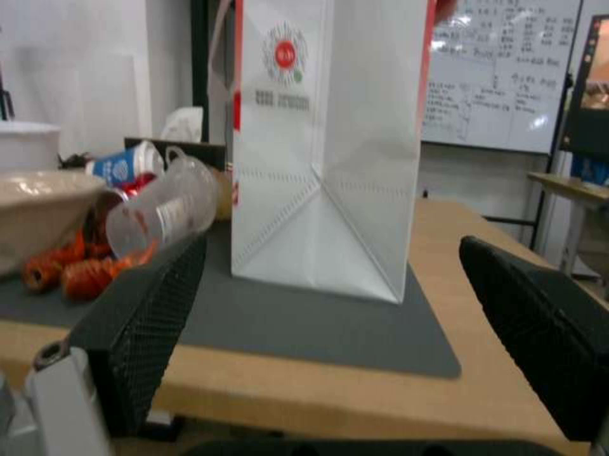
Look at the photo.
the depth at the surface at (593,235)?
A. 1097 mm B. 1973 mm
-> A
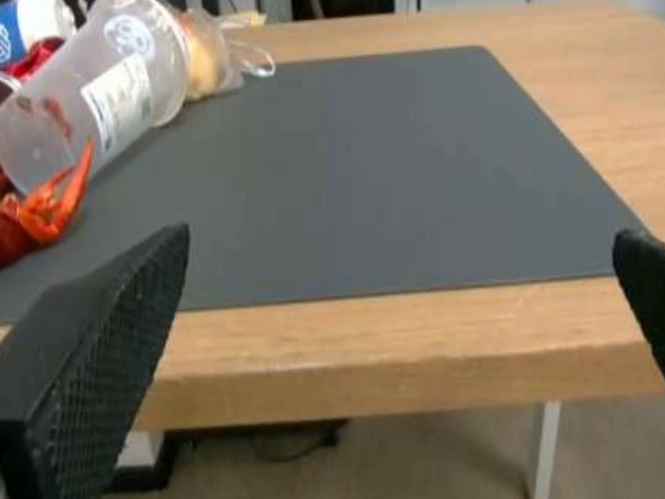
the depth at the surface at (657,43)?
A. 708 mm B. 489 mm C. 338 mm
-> B
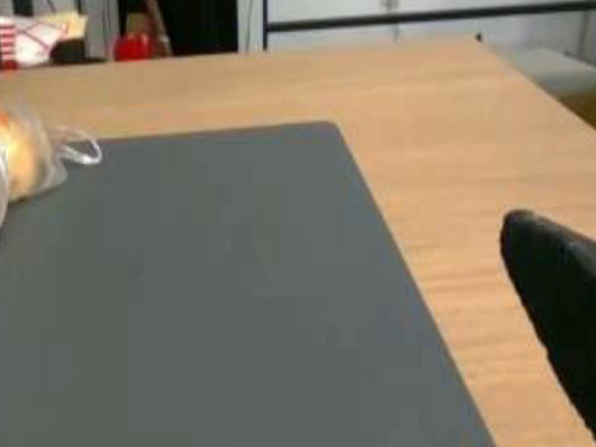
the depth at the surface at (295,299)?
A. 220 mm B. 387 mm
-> B
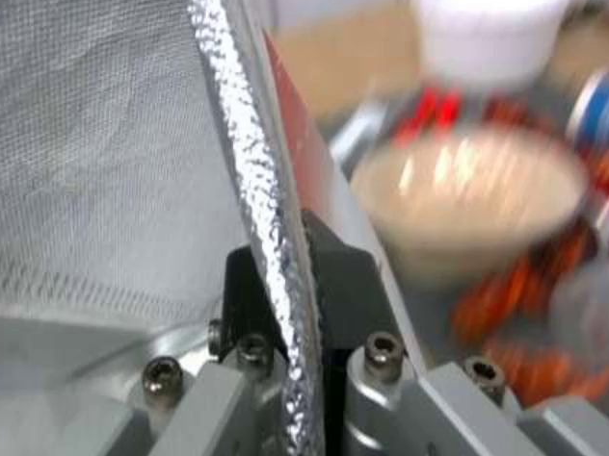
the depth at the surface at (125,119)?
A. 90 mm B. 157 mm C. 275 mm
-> B
